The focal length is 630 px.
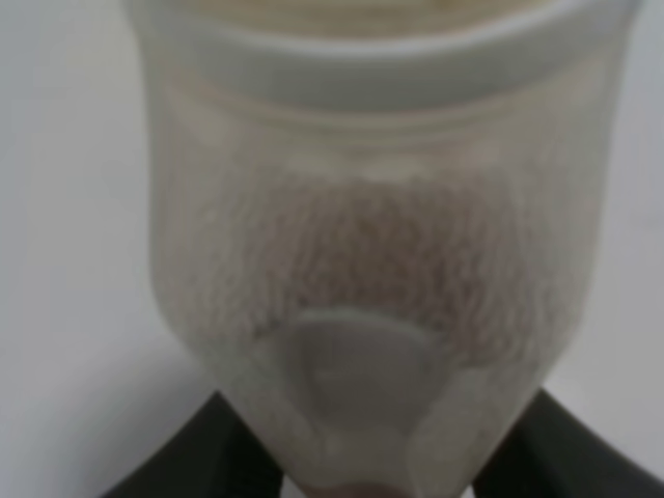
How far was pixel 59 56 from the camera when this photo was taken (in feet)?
0.885

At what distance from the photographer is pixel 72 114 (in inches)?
9.71

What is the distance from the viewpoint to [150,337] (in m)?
0.180

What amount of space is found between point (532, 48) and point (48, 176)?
0.607 ft

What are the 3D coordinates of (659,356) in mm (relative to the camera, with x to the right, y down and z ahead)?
(73, 25, 141)

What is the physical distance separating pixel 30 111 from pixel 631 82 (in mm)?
218

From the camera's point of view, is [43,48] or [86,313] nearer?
[86,313]

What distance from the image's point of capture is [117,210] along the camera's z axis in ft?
0.695

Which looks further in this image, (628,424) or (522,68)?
(522,68)

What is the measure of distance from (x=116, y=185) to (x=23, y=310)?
5.1 centimetres

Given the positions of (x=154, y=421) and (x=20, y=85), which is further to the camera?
(x=20, y=85)

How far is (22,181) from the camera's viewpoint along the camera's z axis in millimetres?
232

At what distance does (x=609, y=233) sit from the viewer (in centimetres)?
16.2

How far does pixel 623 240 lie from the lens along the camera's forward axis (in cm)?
16.0

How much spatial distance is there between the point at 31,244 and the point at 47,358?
4.7 centimetres

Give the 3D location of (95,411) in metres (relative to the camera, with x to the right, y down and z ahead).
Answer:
(-0.063, 0.045, 0.171)

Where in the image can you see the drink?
(405, 260)

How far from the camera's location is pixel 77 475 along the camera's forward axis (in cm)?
16.1
